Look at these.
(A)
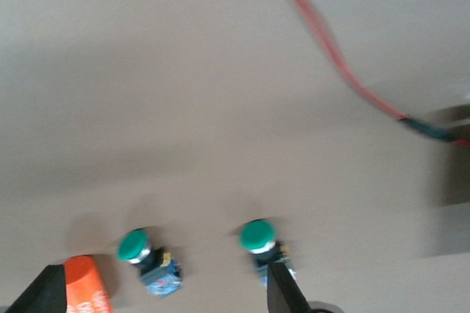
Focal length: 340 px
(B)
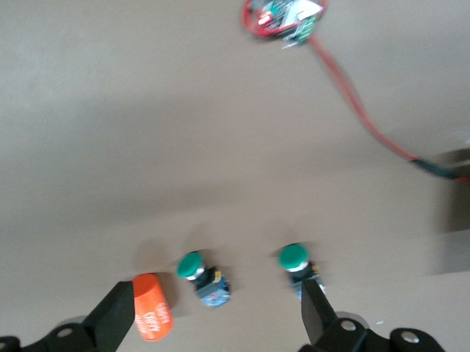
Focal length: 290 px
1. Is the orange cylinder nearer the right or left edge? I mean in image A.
left
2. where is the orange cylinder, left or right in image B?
left
